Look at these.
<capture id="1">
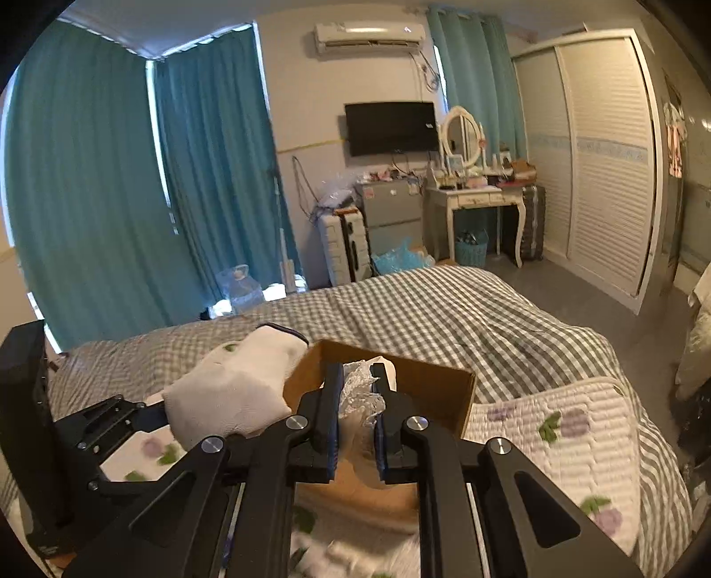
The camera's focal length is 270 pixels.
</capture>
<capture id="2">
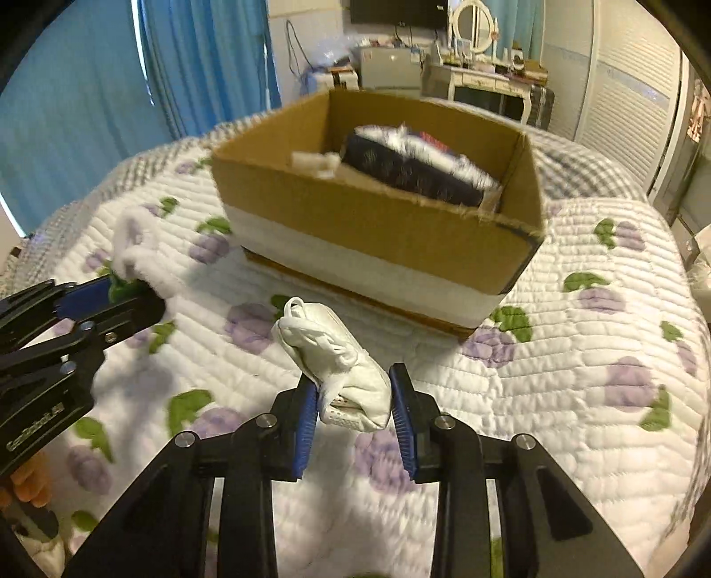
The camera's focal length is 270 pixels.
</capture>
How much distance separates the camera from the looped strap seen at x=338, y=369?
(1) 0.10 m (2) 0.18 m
1

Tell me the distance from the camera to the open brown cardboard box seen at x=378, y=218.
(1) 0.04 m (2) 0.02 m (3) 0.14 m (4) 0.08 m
3

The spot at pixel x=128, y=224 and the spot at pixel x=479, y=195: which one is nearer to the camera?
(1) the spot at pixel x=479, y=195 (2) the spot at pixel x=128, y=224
2

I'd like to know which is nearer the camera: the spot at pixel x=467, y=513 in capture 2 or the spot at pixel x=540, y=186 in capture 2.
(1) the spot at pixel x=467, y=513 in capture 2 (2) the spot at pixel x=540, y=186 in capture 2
1

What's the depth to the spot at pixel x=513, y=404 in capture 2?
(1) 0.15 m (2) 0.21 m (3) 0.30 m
1

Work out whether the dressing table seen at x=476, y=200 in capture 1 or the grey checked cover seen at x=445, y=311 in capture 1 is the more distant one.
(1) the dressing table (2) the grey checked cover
1

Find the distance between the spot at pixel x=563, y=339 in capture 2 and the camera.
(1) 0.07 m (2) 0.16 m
2

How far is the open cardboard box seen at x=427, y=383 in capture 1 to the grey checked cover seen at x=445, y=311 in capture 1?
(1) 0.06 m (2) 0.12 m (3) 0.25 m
3

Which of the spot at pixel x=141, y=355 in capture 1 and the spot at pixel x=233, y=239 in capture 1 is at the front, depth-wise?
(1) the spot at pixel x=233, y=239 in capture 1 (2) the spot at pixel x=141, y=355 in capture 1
2

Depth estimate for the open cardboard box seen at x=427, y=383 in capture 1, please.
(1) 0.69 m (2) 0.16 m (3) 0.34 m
3

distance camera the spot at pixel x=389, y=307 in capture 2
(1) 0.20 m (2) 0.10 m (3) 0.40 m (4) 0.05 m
1

